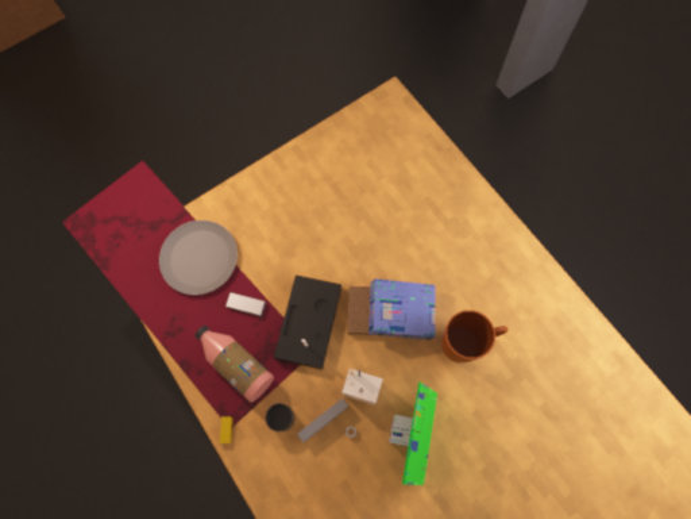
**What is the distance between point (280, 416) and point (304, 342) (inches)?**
6.2in

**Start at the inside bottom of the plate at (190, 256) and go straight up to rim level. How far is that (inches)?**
0.5in

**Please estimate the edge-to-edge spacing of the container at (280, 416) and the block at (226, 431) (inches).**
2.8in

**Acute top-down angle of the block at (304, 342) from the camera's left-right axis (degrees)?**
77°

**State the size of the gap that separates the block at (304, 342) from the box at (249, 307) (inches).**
2.0in

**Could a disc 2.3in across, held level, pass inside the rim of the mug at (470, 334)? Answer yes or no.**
Yes

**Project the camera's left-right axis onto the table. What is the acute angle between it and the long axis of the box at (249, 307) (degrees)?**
15°

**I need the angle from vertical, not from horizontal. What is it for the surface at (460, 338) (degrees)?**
90°

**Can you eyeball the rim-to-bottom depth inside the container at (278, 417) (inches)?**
1.5in

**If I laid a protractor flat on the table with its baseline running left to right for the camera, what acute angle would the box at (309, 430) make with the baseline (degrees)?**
37°

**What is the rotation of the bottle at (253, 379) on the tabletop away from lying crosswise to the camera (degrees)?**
41°

